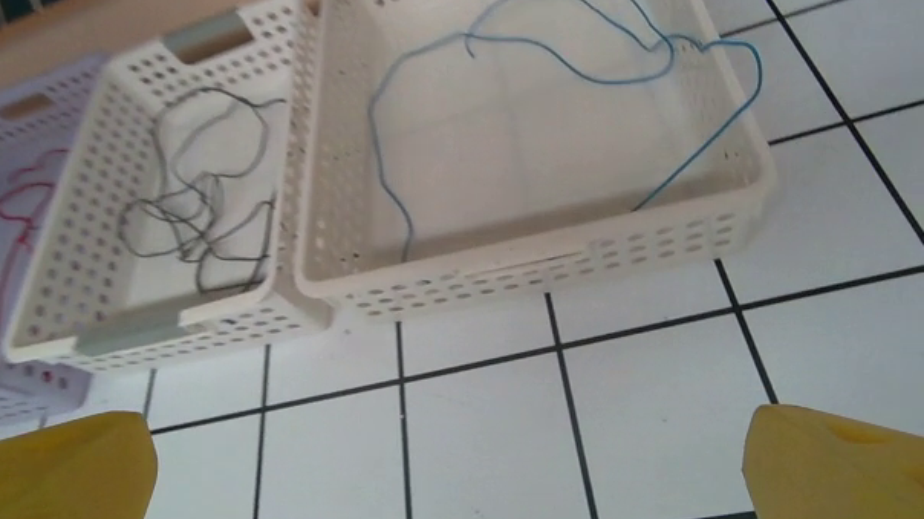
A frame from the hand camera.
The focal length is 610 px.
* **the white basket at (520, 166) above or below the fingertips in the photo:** Above
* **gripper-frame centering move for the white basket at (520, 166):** Right by 5.8 cm and down by 8.6 cm
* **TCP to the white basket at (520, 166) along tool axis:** 33.3 cm
